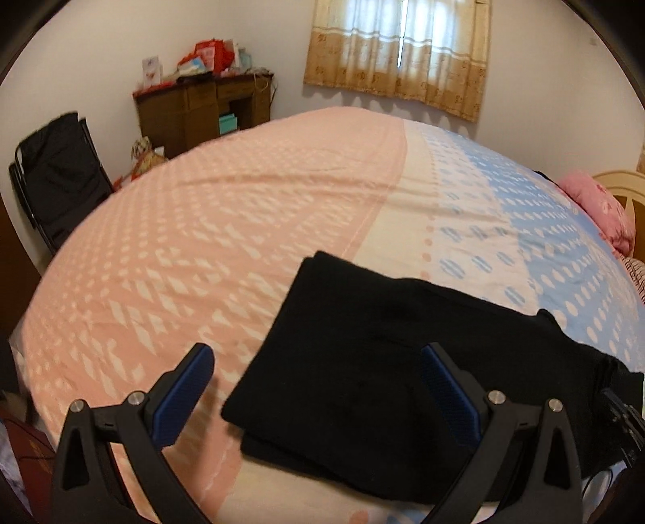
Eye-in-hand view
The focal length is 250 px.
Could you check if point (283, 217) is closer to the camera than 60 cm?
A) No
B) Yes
B
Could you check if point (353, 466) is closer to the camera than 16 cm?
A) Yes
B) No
A
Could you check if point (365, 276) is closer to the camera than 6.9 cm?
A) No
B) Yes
A
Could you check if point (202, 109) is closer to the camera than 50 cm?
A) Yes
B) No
B
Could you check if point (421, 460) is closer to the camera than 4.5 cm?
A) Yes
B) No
B
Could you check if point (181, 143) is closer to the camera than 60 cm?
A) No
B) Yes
A
